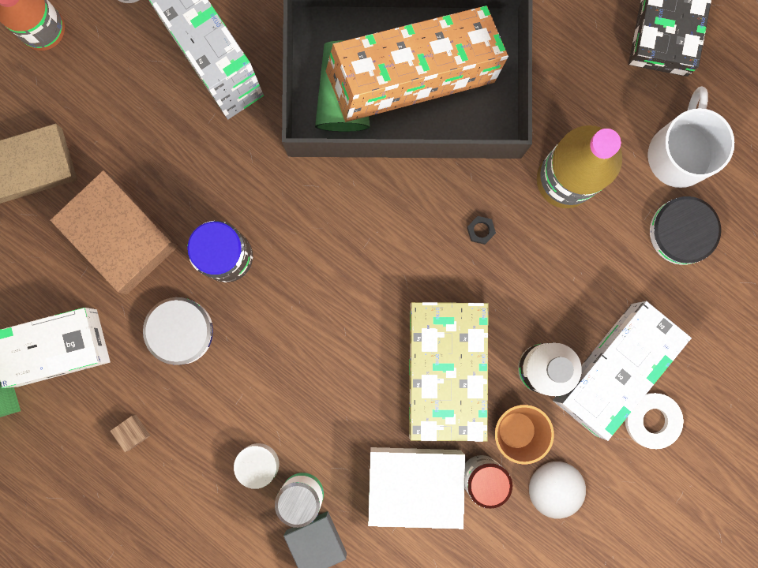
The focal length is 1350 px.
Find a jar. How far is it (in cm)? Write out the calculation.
Pixel: (219, 252)
Endpoints: (200, 272), (239, 232)
Size in the image = sqrt((239 - 200)^2 + (272 - 232)^2) = 56 px
Actual size ≈ 6.6 cm
Depth = focal length * actual size / size in the image = 1350 * 6.6 / 56 = 159.1 cm
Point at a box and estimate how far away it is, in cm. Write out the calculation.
Pixel: (623, 369)
Endpoints: (578, 422), (664, 316)
Size in the image = sqrt((664 - 578)^2 + (422 - 316)^2) = 136 px
Actual size ≈ 16.5 cm
Depth = focal length * actual size / size in the image = 1350 * 16.5 / 136 = 163.8 cm
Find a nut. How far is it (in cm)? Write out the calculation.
Pixel: (489, 226)
Endpoints: (470, 240), (491, 220)
Size in the image = sqrt((491 - 470)^2 + (240 - 220)^2) = 29 px
Actual size ≈ 3.7 cm
Depth = focal length * actual size / size in the image = 1350 * 3.7 / 29 = 172.2 cm
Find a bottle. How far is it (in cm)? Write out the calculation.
Pixel: (579, 166)
Endpoints: (558, 143), (603, 188)
Size in the image = sqrt((603 - 558)^2 + (188 - 143)^2) = 64 px
Actual size ≈ 7.2 cm
Depth = focal length * actual size / size in the image = 1350 * 7.2 / 64 = 151.9 cm
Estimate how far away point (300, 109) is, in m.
1.733
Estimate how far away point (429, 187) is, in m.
1.731
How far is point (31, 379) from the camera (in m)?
1.638
